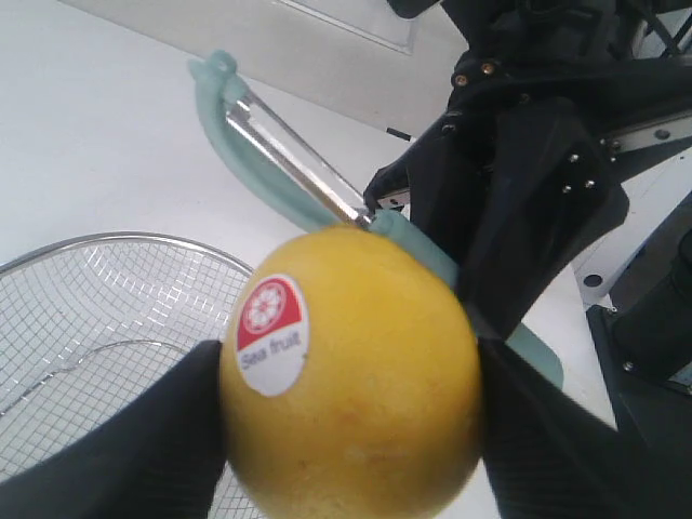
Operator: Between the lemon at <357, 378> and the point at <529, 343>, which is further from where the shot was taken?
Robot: point at <529, 343>
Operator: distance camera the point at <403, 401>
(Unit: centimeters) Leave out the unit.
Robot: 9.3
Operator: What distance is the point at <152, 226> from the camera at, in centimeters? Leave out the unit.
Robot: 46.4
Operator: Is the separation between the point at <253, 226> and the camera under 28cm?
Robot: Nope.
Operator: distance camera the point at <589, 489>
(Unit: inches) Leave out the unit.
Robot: 2.6
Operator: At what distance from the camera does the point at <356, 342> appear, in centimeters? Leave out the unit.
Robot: 9.5
